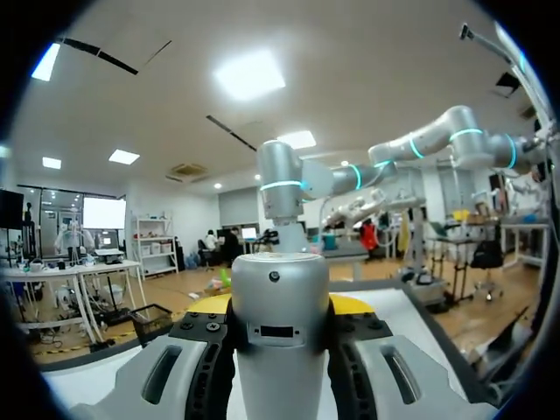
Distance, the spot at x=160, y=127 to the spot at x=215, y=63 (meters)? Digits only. 1.46
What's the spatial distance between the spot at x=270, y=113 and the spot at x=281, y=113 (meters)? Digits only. 0.15
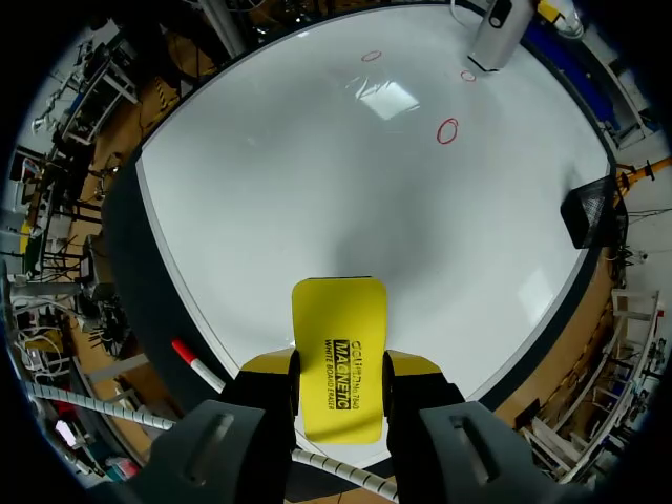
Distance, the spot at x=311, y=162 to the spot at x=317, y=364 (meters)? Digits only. 0.18
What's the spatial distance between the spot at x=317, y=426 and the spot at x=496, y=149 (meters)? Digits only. 0.33
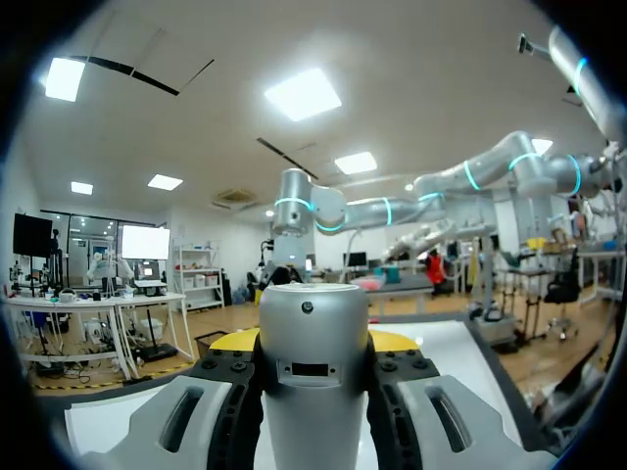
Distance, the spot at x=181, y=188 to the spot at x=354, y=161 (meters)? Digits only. 3.36
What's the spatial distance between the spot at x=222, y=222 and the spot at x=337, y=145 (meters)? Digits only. 3.98
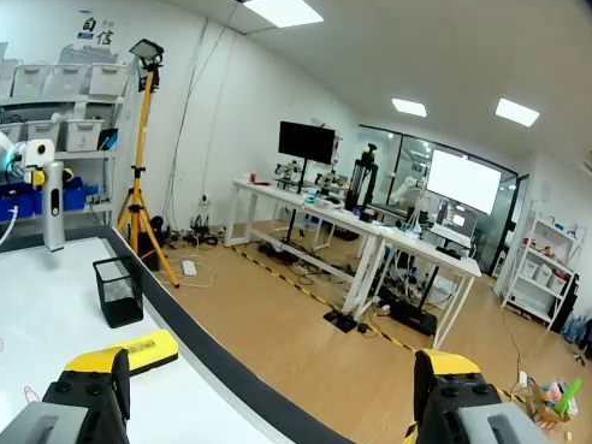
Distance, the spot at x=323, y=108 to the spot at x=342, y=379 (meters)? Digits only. 4.43
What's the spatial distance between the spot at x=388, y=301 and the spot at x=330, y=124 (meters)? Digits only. 3.68
